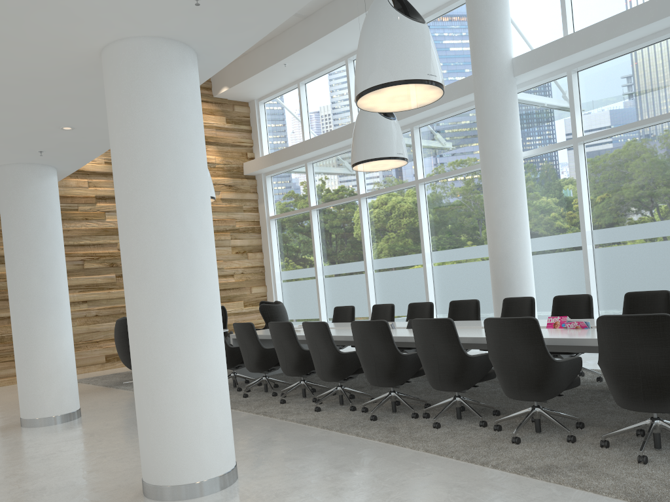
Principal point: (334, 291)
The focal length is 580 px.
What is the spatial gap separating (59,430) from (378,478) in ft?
14.0

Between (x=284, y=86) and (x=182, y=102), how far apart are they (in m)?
10.5

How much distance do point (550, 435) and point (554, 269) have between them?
5.34 meters

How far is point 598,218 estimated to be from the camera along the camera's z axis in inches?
343

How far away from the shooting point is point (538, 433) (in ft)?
15.2

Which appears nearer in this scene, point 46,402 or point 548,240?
point 46,402

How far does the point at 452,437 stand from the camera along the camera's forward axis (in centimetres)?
472

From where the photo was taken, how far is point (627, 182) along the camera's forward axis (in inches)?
328

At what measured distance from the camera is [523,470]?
3.80 metres

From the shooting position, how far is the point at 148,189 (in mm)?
3855

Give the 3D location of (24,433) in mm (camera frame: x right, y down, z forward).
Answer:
(-3502, 1602, 6545)

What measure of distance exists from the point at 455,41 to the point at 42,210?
24.8 ft

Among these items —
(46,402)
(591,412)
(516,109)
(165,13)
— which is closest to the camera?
(165,13)

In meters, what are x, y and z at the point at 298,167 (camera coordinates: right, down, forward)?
(-0.87, -2.95, 13.87)

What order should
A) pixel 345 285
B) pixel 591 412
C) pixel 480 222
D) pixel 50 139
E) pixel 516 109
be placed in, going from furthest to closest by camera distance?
pixel 345 285
pixel 480 222
pixel 516 109
pixel 50 139
pixel 591 412

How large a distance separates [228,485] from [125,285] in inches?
61.9

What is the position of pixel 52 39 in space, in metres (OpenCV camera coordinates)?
(-1.84, -1.64, 3.77)

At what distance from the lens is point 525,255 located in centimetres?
896

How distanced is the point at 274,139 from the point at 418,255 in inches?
210

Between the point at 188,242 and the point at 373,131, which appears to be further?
the point at 373,131

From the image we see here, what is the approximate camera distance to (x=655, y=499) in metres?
3.15

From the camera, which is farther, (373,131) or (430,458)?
(373,131)

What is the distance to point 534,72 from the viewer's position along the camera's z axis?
8.85 meters
